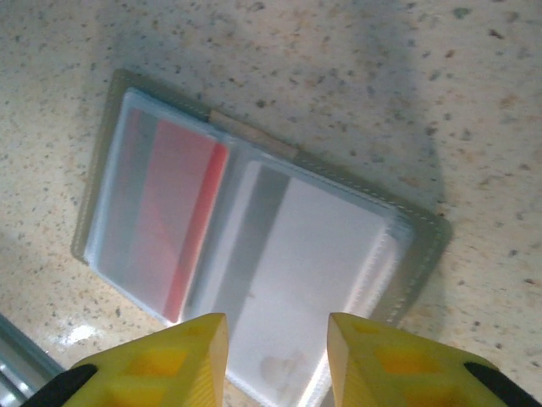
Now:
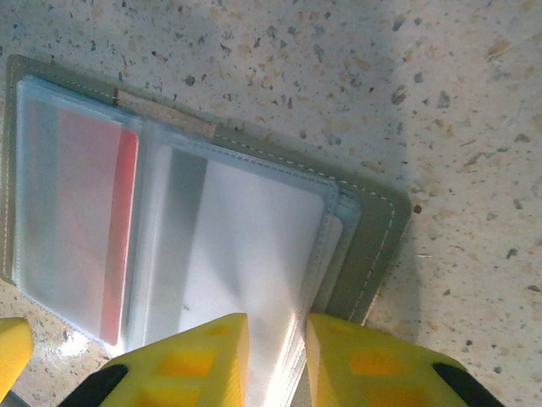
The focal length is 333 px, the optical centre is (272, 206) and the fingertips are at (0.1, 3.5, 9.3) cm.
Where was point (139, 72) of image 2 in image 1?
[216, 93]
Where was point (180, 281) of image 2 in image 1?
[249, 274]
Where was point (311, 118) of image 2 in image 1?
[360, 140]
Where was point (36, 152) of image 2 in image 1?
[130, 152]
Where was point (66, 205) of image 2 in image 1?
[150, 200]
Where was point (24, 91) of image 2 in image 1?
[130, 101]
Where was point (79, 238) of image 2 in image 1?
[157, 228]
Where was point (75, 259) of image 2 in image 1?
[151, 246]
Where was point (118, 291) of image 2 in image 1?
[187, 277]
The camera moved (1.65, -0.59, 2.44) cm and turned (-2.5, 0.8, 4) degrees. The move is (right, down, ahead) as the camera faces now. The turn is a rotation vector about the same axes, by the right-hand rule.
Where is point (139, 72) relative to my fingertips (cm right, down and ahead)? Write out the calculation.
In image 1: (216, 93)
Lens distortion: small
Without the rotation = (216, 93) rotated by (2.5, -0.8, -4) degrees = (202, 81)
Shift in x = 202 - 139 = 63 px
Pixels from centre = 202 - 272 = -70 px
Depth = (focal length · move right - pixels from centre · move ahead) / shift = (333 · 1.65 - (-70) · 2.44) / 63 = (549.45 - (-170.8)) / 63 = 720.25 / 63 = 11.4 cm
Right of the camera = (x - centre x) · depth / focal length = (139 - 272) · 11.4 / 333 = -4.6 cm
Down from the camera = (y - centre y) · depth / focal length = (72 - 206) · 11.4 / 333 = -4.6 cm
Offset = (right, down, depth) - fingertips = (-4.6, -4.6, 11.4) - (0.1, 3.5, 9.3) = (-4.7, -8.1, 2.1) cm
If I closed now, would that point be between the fingertips? no
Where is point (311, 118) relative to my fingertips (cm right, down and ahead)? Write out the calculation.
In image 1: (360, 140)
Lens distortion: small
Without the rotation = (360, 140) rotated by (2.5, -0.8, -4) degrees = (351, 119)
Shift in x = 351 - 311 = 40 px
Pixels from centre = 351 - 272 = 79 px
Depth = (focal length · move right - pixels from centre · move ahead) / shift = (333 · 1.65 - 79 · 2.44) / 40 = (549.45 - 192.76) / 40 = 356.69 / 40 = 8.9 cm
Right of the camera = (x - centre x) · depth / focal length = (311 - 272) · 8.9 / 333 = 1.0 cm
Down from the camera = (y - centre y) · depth / focal length = (118 - 206) · 8.9 / 333 = -2.4 cm
Offset = (right, down, depth) - fingertips = (1.0, -2.4, 8.9) - (0.1, 3.5, 9.3) = (0.9, -5.9, -0.4) cm
If I closed now, would that point be between the fingertips? no
